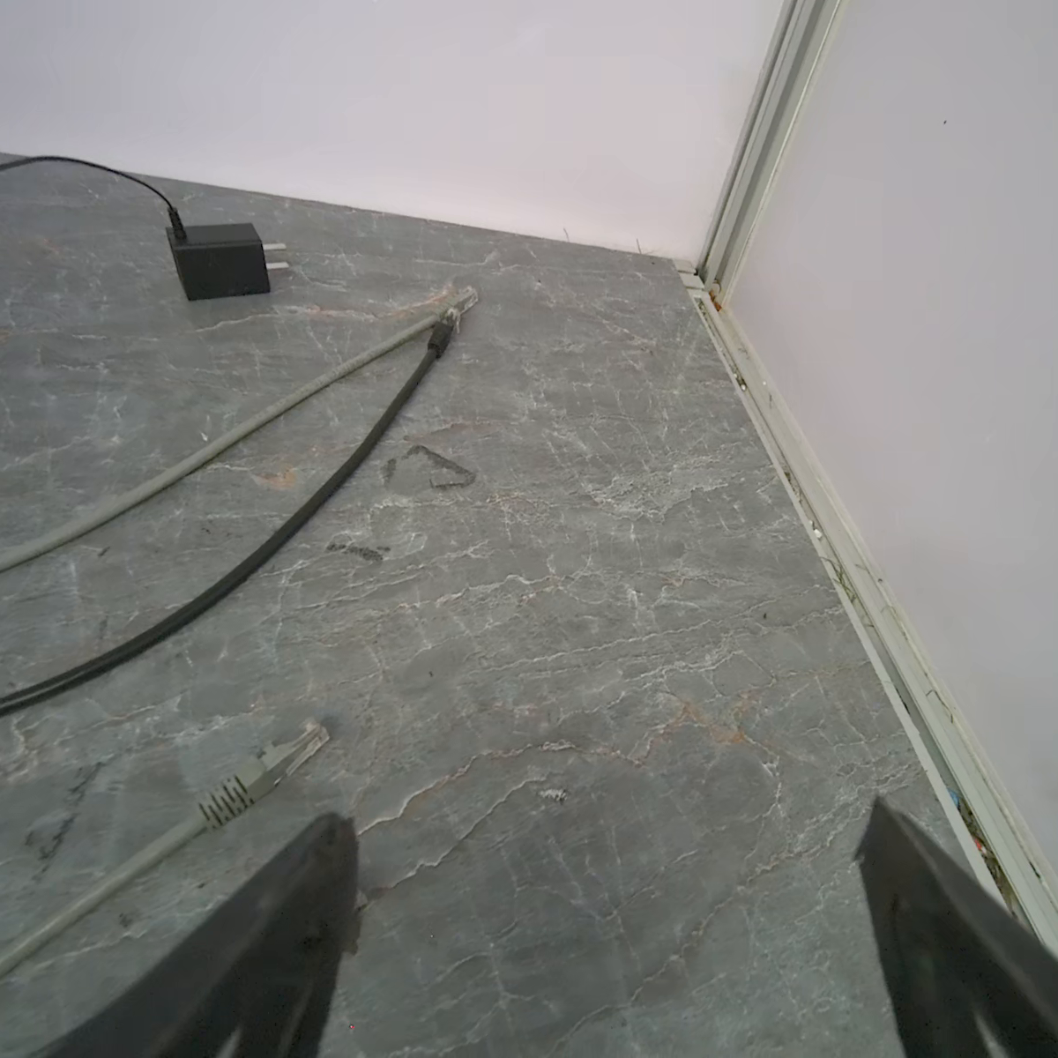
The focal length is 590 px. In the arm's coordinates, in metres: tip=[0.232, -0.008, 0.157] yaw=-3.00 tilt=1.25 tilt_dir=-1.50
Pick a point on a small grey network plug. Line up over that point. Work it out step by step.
Small grey network plug: at (272, 764)
Going straight down, the gripper lands at: (509, 997)
Error right in the picture ≈ -0.094 m
Error up in the picture ≈ 0.059 m
Picture right, in the arm's axes = (cos(yaw), sin(yaw)) = (cos(-3.00), sin(-3.00)) = (-0.990, -0.141)
Picture up, in the arm's axes = (-sin(yaw), cos(yaw)) = (0.141, -0.990)
Move = error right × picture right + error up × picture up = -0.094 × (-0.990, -0.141) + 0.059 × (0.141, -0.990) = (0.101, -0.045) m
New position = tip + move = (0.232, -0.008) + (0.101, -0.045) = (0.333, -0.053) m
Length of the move = √(0.101² + (-0.045)²) = 0.111 m
Lined up already (within 0.02 m)? 0.111 ≥ 0.02, so no
